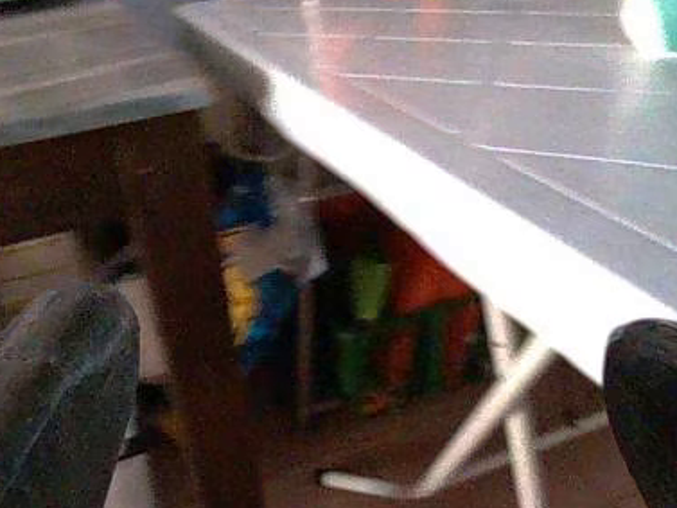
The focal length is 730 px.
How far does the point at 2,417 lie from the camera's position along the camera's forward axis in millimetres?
66

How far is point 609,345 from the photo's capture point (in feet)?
0.33

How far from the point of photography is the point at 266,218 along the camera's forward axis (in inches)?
35.74

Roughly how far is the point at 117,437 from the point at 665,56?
17.55 inches

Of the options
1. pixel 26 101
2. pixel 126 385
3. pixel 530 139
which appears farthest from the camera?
pixel 26 101

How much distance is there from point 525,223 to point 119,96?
300 millimetres

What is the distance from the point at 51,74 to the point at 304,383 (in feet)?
2.17

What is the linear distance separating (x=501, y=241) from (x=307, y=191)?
2.207 ft

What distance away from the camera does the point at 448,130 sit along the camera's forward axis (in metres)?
0.37

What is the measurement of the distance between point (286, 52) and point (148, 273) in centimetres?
19.6

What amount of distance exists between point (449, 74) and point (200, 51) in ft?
1.02

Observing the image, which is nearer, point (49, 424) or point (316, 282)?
point (49, 424)

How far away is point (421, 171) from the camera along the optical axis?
1.086 feet

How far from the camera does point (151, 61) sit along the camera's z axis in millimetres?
534

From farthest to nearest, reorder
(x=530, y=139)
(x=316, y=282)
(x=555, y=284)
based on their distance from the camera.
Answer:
(x=316, y=282) > (x=530, y=139) > (x=555, y=284)

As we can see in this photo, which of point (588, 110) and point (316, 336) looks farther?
point (316, 336)

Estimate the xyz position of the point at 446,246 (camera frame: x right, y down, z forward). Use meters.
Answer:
(0.046, -0.003, 0.312)

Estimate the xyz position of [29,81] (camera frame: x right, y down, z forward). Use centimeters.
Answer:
(-22.0, -12.2, 51.7)

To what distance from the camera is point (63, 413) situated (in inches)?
2.84

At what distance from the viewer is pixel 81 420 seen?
0.08 meters

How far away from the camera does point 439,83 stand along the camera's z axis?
0.45 metres

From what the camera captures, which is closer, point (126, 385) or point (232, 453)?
point (126, 385)

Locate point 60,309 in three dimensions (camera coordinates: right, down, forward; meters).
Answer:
(-0.033, 0.007, 0.086)
